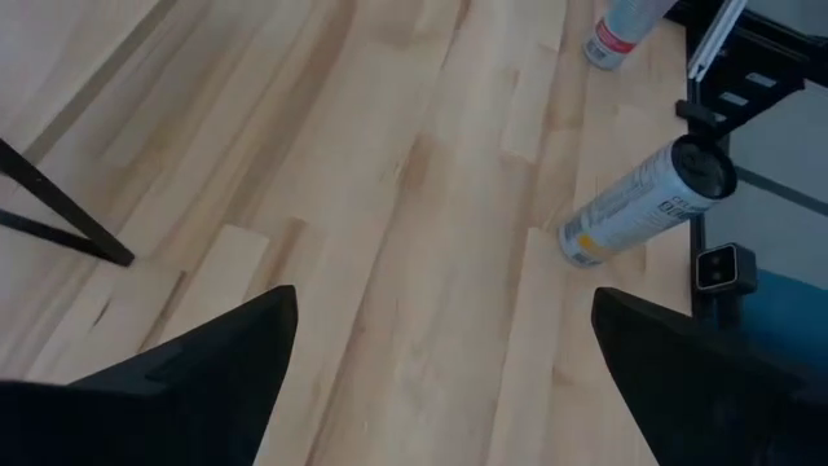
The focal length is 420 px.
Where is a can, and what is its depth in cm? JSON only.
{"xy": [682, 180], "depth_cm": 29.3}
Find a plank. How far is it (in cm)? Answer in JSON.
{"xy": [105, 328], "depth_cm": 31.3}
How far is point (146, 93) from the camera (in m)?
0.392
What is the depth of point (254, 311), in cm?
8.7
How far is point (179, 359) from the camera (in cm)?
6.6
